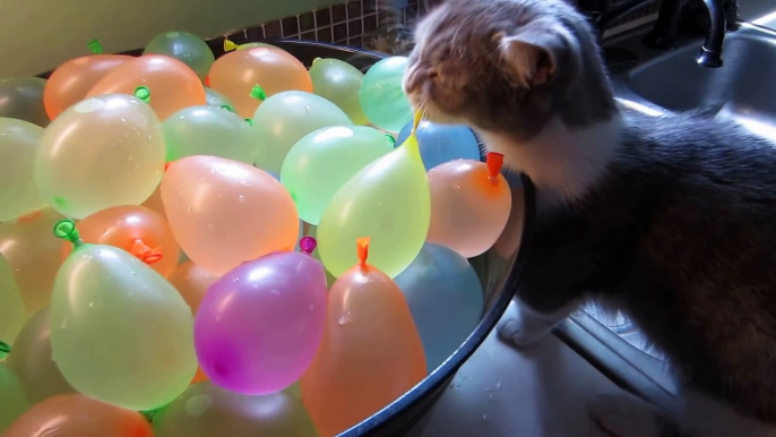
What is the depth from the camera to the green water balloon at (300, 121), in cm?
66.9
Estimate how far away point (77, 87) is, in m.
0.702
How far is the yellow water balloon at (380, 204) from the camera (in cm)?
52.8
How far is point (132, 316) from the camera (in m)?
0.430
